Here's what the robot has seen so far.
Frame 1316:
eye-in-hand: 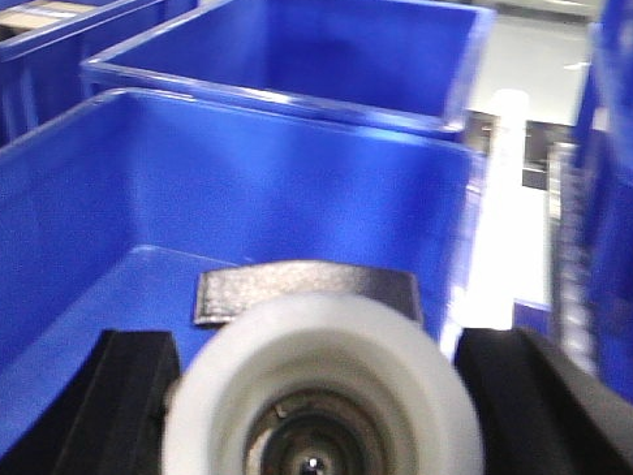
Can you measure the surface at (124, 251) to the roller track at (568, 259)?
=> 46.6 cm
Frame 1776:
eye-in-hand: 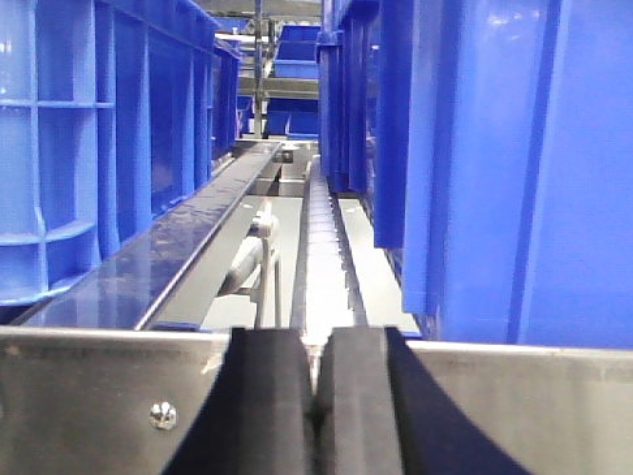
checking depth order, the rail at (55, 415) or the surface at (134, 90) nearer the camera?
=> the rail at (55, 415)
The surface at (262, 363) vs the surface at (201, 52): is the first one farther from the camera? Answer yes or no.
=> no
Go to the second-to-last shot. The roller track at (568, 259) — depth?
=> 70.5 cm
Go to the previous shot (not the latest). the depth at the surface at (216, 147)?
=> 56.3 cm
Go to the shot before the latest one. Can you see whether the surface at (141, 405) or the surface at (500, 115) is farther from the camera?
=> the surface at (500, 115)
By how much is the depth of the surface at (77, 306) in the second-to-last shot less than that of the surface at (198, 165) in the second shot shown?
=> 10.7 cm
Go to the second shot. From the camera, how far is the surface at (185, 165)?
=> 55.7 cm
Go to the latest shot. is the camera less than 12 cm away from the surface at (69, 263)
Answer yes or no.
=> no
